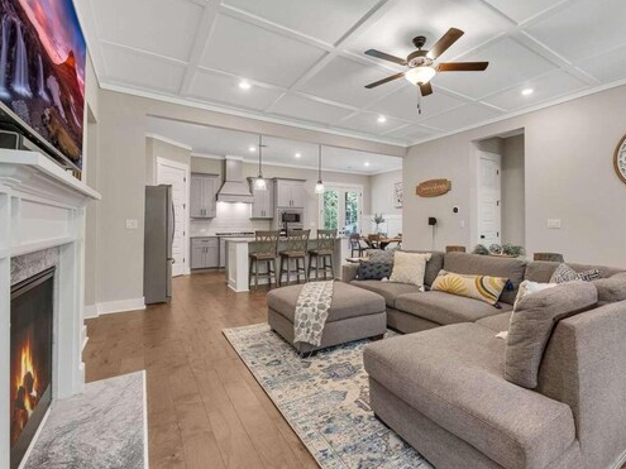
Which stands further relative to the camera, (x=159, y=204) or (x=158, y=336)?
(x=159, y=204)

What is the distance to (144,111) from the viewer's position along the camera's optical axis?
4.37 meters

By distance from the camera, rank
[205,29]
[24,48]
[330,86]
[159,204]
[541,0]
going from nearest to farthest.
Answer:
[24,48] → [541,0] → [205,29] → [330,86] → [159,204]

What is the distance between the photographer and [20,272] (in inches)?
59.9

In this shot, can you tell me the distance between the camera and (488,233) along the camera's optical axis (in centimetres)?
545

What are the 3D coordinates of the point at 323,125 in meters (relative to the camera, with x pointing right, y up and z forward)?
(0.21, 1.89, 5.54)

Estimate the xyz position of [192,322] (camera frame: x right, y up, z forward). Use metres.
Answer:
(-1.36, -1.03, 3.85)

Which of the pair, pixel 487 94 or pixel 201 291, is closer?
pixel 487 94

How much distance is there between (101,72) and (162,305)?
9.71 ft

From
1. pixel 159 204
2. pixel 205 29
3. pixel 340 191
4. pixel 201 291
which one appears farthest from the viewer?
pixel 340 191

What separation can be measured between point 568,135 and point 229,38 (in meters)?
4.38

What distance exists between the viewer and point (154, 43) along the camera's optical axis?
127 inches

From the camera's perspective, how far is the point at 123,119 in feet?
14.0

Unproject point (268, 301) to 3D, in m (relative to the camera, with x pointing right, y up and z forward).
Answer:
(-0.43, -0.69, 3.34)

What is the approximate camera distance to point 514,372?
1308 mm

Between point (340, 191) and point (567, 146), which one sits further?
point (340, 191)

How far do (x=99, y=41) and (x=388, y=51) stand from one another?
9.06 ft

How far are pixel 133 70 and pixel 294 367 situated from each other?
3647 mm

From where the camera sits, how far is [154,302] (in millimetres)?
4758

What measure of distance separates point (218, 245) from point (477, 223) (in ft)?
19.0

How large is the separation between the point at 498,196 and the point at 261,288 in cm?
469

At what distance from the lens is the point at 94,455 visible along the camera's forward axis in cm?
169

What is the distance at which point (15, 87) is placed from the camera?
1.31 metres
